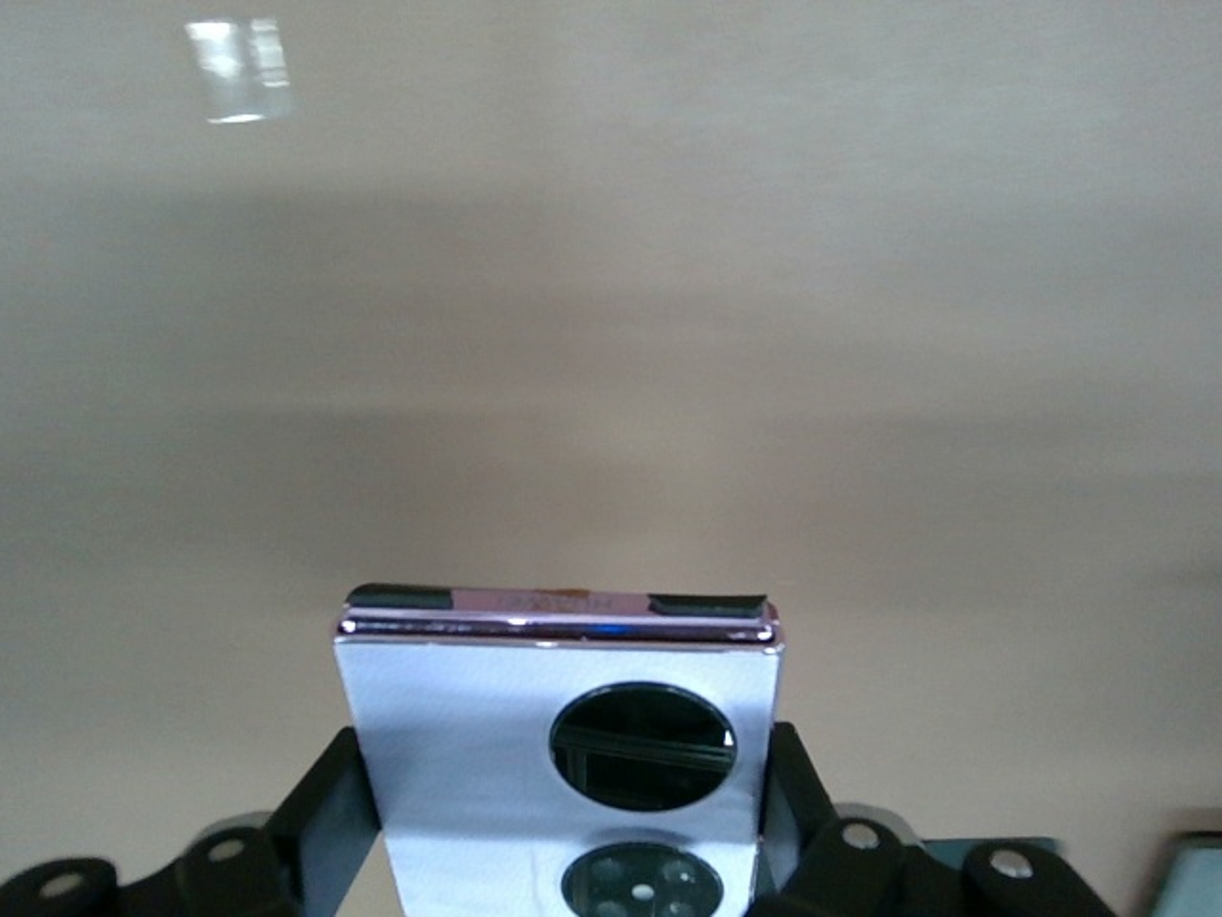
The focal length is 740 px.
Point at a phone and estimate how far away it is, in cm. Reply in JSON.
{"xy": [566, 740], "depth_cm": 12.7}
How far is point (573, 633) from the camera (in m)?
0.12
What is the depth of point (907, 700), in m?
0.35
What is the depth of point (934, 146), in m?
0.26
